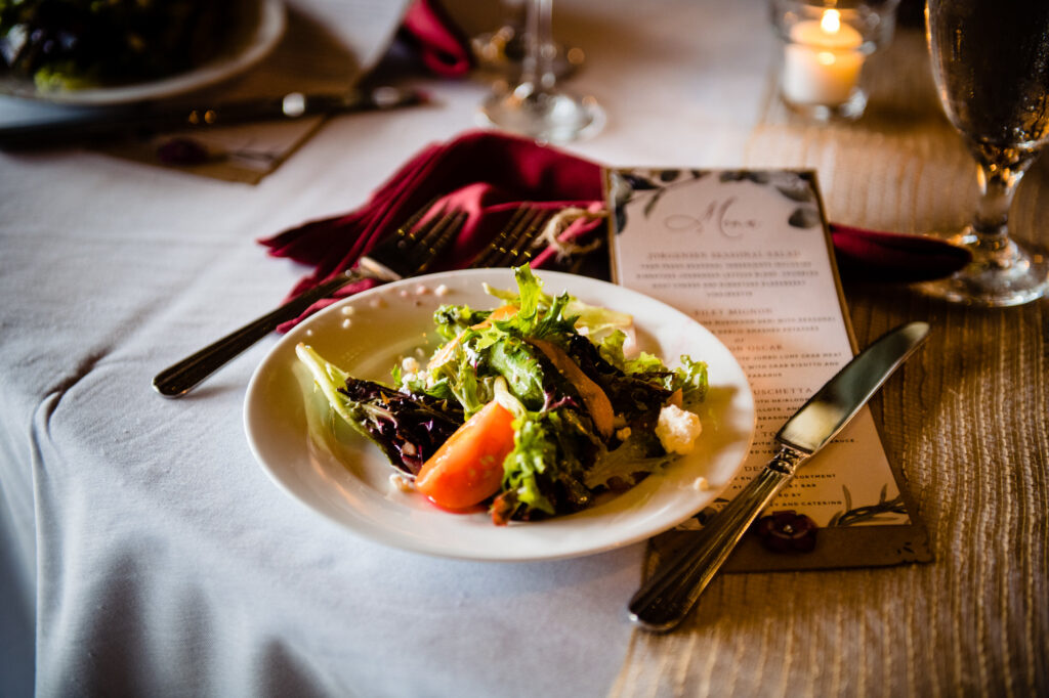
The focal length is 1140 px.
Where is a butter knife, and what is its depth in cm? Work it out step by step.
Location: (775, 475)
Endpoints: (641, 625), (914, 321)
Span in pixels = √((914 - 641)² + (625 - 321)²) = 409 px
True span ≈ 15.6 cm
Distance from the camera = focal length × true span / span in pixels = 1140 × 15.6 / 409 = 43.5 cm
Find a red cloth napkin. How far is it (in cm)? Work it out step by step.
Location: (538, 183)
Endpoints: (260, 242), (968, 257)
Span in pixels = √((968 - 260)² + (257 - 242)²) = 708 px
True span ≈ 37.5 cm
Distance from the camera = focal length × true span / span in pixels = 1140 × 37.5 / 708 = 60.4 cm
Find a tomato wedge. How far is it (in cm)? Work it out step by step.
Location: (469, 461)
Endpoints: (434, 504), (509, 410)
Span in pixels = √((509 - 434)² + (504 - 410)²) = 120 px
True span ≈ 4.3 cm
Distance from the camera = focal length × true span / span in pixels = 1140 × 4.3 / 120 = 40.9 cm
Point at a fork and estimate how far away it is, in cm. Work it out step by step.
Location: (372, 265)
Endpoints: (156, 389), (466, 215)
Span in pixels = √((466 - 156)² + (389 - 215)²) = 355 px
True span ≈ 17.1 cm
Distance from the camera = focal length × true span / span in pixels = 1140 × 17.1 / 355 = 54.9 cm
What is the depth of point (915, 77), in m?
0.807
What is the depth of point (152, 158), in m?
0.682
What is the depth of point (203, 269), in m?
0.583
